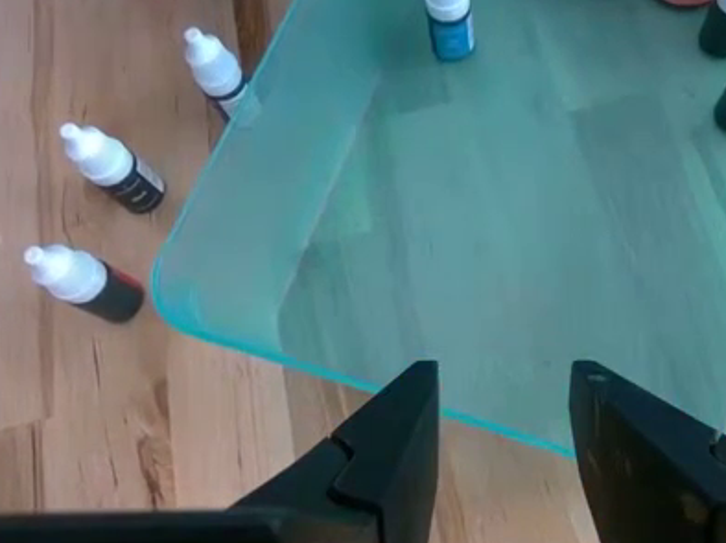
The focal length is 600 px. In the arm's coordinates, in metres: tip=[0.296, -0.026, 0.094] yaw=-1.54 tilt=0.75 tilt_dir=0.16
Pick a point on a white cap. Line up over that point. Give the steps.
White cap: pixel (212, 61)
Spot straight below the gripper: (521, 451)
Error right in the picture ≈ -0.110 m
Error up in the picture ≈ 0.138 m
Picture right, in the arm's axes = (cos(yaw), sin(yaw)) = (cos(-1.54), sin(-1.54)) = (0.031, -1.000)
Picture up, in the arm's axes = (-sin(yaw), cos(yaw)) = (1.000, 0.031)
Move = error right × picture right + error up × picture up = -0.110 × (0.031, -1.000) + 0.138 × (1.000, 0.031) = (0.135, 0.114) m
Goal = tip + move = (0.296, -0.026) + (0.135, 0.114) = (0.431, 0.088) m
Distance to move = √(0.135² + 0.114²) = 0.177 m
Lined up before the move (within 0.02 m)? 0.177 ≥ 0.02, so no
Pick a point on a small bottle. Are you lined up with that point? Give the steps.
Small bottle: pixel (109, 166)
Spot straight below the gripper: (521, 451)
Error right in the picture ≈ -0.148 m
Error up in the picture ≈ 0.100 m
Picture right, in the arm's axes = (cos(yaw), sin(yaw)) = (cos(-1.54), sin(-1.54)) = (0.031, -1.000)
Picture up, in the arm's axes = (-sin(yaw), cos(yaw)) = (1.000, 0.031)
Move = error right × picture right + error up × picture up = -0.148 × (0.031, -1.000) + 0.100 × (1.000, 0.031) = (0.095, 0.151) m
Goal = tip + move = (0.296, -0.026) + (0.095, 0.151) = (0.391, 0.125) m
Distance to move = √(0.095² + 0.151²) = 0.178 m
Lined up (within 0.02 m)? 0.178 ≥ 0.02, so no
